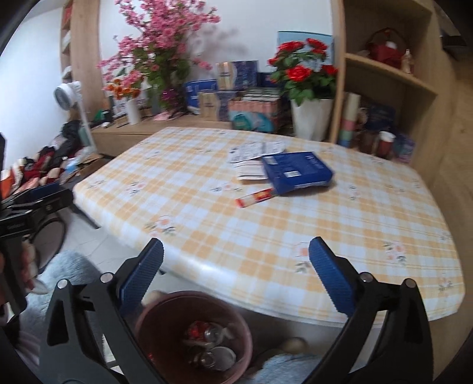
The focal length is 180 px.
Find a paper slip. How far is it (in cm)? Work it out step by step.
Pixel: (248, 151)
Edges: (228, 155), (283, 144)
Span in pixels = sqrt((283 - 228)^2 + (155 - 144)^2) = 56 px
Physical span ≈ 16.7 cm
Distance = focal length * physical span / span in pixels = 180 * 16.7 / 56 = 53.7 cm
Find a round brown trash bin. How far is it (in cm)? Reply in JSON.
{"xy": [163, 323], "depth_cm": 36.1}
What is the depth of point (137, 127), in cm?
106.5
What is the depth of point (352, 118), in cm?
54.7
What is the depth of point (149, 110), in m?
1.227
